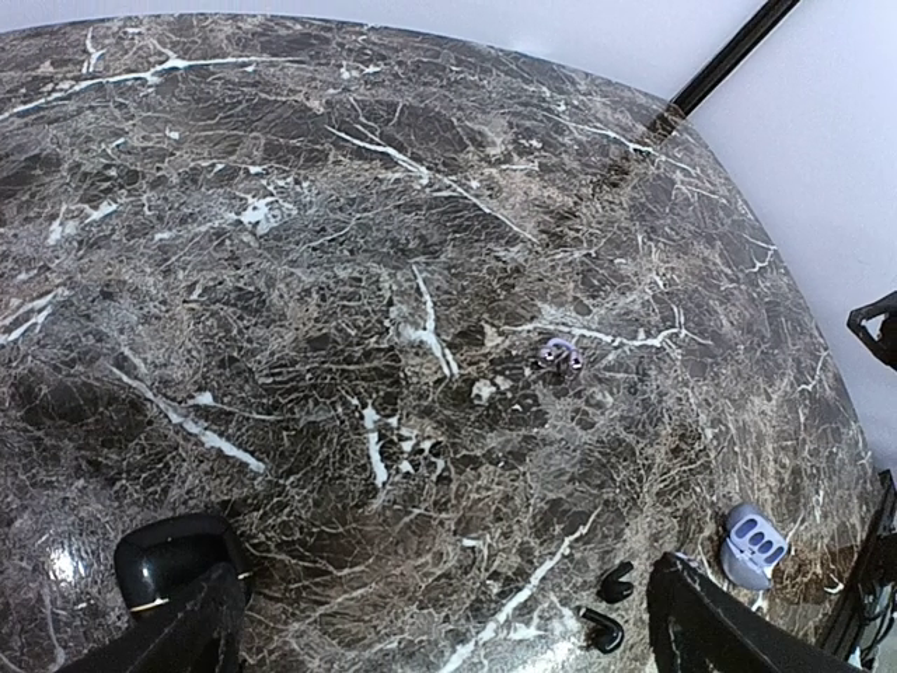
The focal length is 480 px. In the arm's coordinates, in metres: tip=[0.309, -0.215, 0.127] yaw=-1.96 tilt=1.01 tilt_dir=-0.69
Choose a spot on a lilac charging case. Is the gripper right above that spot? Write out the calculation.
Lilac charging case: pixel (754, 544)
Where the gripper would land: (332, 590)
Error right in the picture ≈ 0.284 m
Error up in the picture ≈ 0.006 m
Picture right, in the arm's axes = (cos(yaw), sin(yaw)) = (cos(-1.96), sin(-1.96)) = (-0.379, -0.925)
Picture up, in the arm's axes = (-sin(yaw), cos(yaw)) = (0.925, -0.379)
Move = error right × picture right + error up × picture up = 0.284 × (-0.379, -0.925) + 0.006 × (0.925, -0.379) = (-0.102, -0.265) m
Goal = tip + move = (0.309, -0.215) + (-0.102, -0.265) = (0.207, -0.480) m
Length of the move = √((-0.102)² + (-0.265)²) = 0.284 m
Lined up (within 0.02 m)? 0.284 ≥ 0.02, so no
